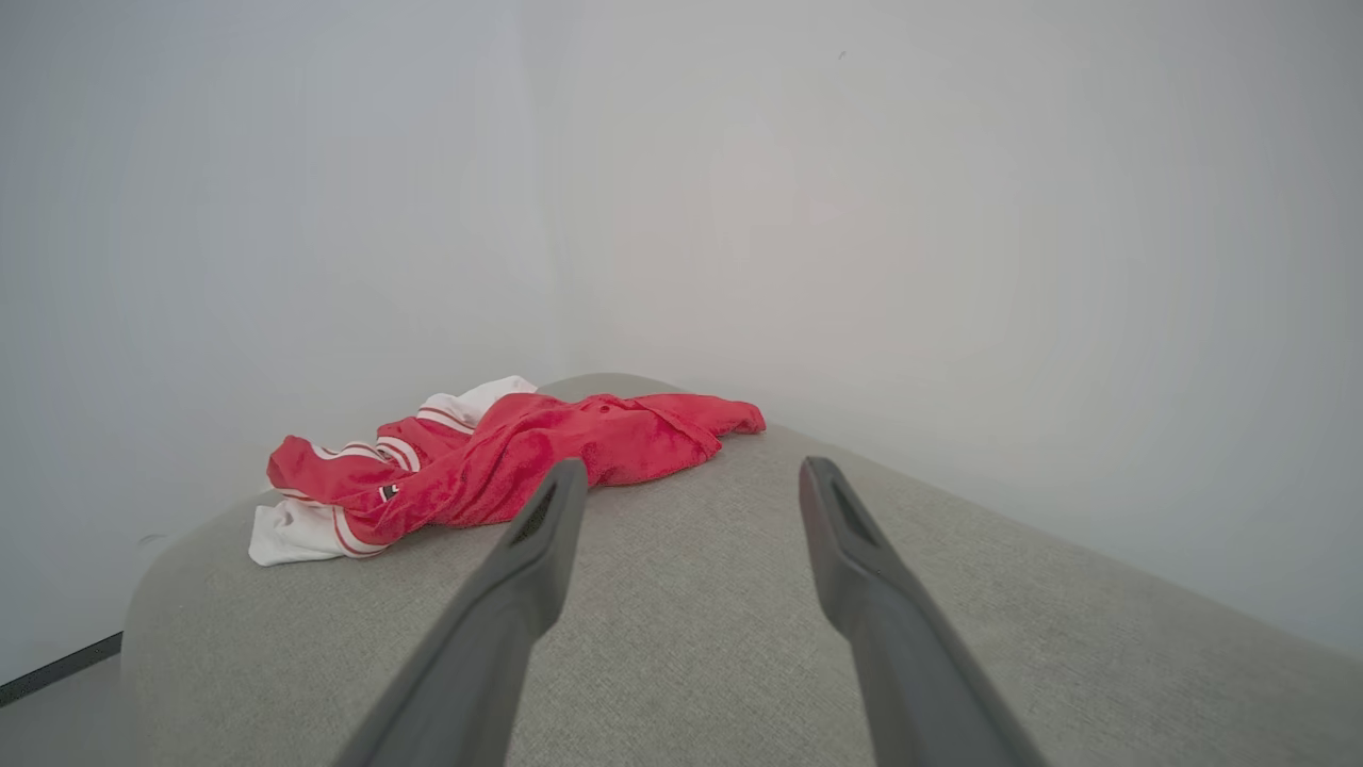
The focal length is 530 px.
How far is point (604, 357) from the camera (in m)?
0.947
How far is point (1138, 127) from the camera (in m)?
0.387
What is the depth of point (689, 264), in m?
0.730
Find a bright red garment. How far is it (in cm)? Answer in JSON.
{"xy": [452, 477], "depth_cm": 37.4}
